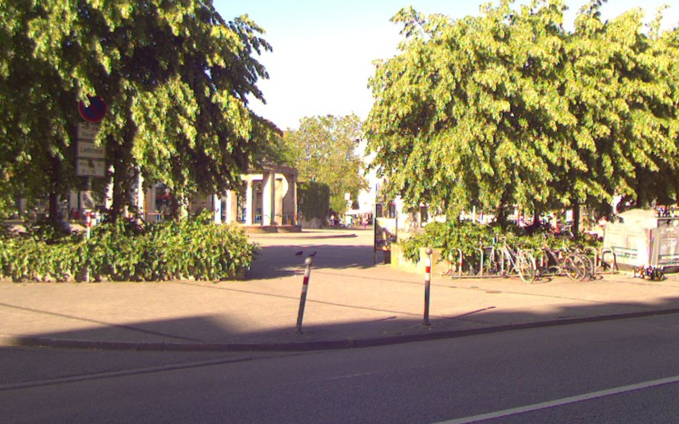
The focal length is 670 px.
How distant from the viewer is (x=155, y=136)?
13.2m

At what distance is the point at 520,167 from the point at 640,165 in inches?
281

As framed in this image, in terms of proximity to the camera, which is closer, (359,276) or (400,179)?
(359,276)

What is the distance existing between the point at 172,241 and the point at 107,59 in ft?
12.3

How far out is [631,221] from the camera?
17.2m

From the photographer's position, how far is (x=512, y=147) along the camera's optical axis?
15.3m

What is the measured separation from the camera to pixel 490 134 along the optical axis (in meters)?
16.0

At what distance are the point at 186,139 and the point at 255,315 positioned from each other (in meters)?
4.51

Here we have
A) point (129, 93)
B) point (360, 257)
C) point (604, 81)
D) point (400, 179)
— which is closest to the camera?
point (129, 93)

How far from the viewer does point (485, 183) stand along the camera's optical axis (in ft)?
52.8

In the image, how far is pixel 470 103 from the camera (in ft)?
50.9

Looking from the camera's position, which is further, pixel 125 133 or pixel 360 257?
pixel 360 257

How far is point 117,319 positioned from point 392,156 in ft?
33.7

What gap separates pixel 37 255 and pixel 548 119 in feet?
38.2

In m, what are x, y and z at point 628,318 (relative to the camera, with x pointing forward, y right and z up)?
(10.26, 4.43, -1.57)

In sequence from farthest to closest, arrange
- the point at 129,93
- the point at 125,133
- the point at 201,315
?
the point at 125,133
the point at 129,93
the point at 201,315

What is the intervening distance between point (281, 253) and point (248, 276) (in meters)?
5.85

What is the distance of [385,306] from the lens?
35.8 feet

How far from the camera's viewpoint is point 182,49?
14.3 meters

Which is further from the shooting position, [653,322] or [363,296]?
[363,296]

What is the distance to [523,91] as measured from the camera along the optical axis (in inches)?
615

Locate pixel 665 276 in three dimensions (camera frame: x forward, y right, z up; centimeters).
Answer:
(1618, 787, -148)

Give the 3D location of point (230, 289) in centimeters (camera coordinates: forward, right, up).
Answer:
(1215, -200, -136)
